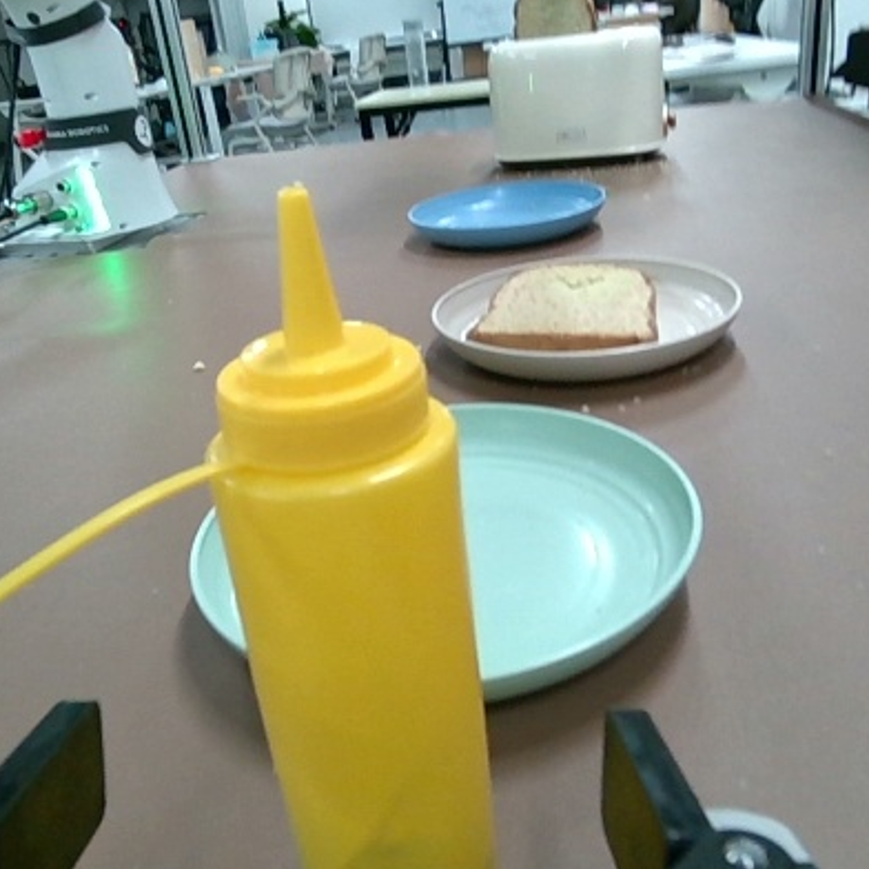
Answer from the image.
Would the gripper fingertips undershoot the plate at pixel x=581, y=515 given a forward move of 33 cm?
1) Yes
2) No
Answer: 2
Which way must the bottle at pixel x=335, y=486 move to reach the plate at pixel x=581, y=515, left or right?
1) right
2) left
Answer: 1
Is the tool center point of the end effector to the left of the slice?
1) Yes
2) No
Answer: 1
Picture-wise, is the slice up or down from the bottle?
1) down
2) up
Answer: 2
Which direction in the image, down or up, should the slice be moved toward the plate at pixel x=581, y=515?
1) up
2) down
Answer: 2
